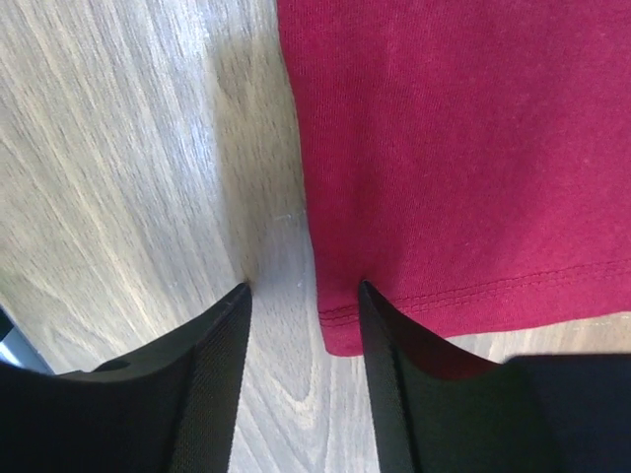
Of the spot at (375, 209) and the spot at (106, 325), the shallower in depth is the spot at (375, 209).
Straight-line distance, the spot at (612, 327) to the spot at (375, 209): 126 mm.
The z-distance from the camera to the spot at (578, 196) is 125 mm.
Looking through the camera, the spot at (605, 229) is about 132 mm away.
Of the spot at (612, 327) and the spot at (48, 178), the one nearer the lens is the spot at (48, 178).
